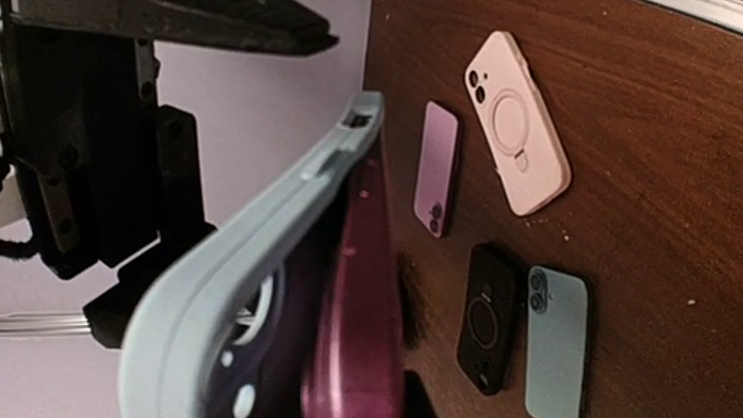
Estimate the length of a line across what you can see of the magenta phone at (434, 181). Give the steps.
Actual span: about 14.1 cm
Opposite edges: (429, 230), (443, 109)
Span in the image = sqrt((443 - 429)^2 + (230 - 109)^2) = 122 px
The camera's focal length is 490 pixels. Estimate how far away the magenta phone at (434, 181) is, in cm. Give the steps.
Distance from the camera = focal length * actual span / span in the image = 490 * 14.1 / 122 = 56.6 cm
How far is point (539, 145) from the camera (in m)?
0.36
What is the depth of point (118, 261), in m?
0.17
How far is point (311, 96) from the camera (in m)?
0.81
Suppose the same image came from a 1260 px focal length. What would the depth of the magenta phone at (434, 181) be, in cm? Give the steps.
Distance from the camera = focal length * actual span / span in the image = 1260 * 14.1 / 122 = 145.6 cm
